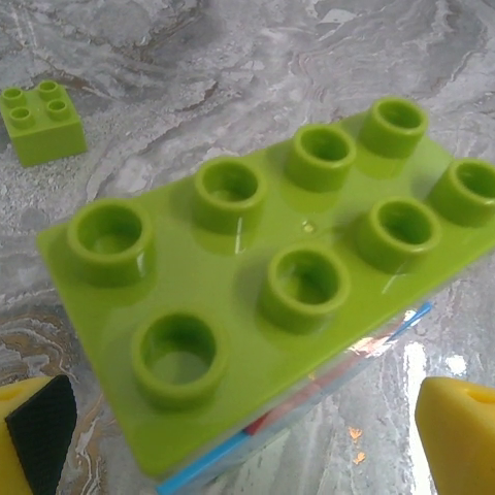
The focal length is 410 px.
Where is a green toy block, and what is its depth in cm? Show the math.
Pixel: (40, 118)
Edge pixels: (31, 89), (54, 159)
Size in the image = sqrt((54 - 31)^2 + (159 - 89)^2) = 74 px
Actual size ≈ 3.5 cm
Depth = focal length * actual size / size in the image = 410 * 3.5 / 74 = 19.4 cm
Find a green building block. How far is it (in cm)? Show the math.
Pixel: (215, 288)
Edge pixels: (224, 156), (341, 351)
Size in the image = sqrt((341 - 224)^2 + (351 - 156)^2) = 227 px
Actual size ≈ 2.9 cm
Depth = focal length * actual size / size in the image = 410 * 2.9 / 227 = 5.2 cm
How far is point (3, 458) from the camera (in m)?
0.07
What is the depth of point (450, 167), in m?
0.06
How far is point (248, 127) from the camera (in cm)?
23.0
